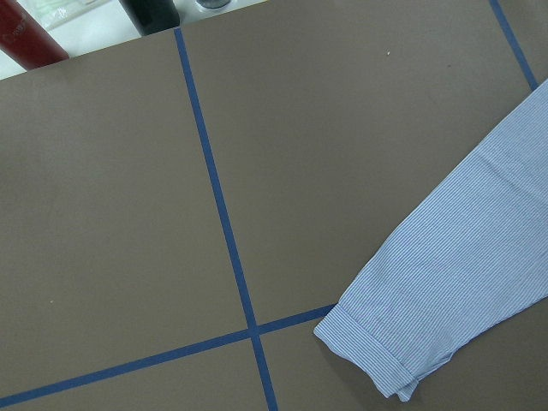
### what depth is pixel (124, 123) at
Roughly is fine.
Looks like 20 inches.

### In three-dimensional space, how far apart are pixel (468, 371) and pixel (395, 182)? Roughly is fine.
Close to 9 inches.

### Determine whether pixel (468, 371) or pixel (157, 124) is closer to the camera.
Going with pixel (468, 371).

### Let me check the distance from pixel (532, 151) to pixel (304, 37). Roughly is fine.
Close to 12 inches.

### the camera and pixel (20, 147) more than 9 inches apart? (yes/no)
Yes.

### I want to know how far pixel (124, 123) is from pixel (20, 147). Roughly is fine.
Looks like 5 inches.

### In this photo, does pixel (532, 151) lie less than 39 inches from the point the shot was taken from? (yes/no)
Yes.

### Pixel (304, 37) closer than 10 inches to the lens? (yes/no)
No.

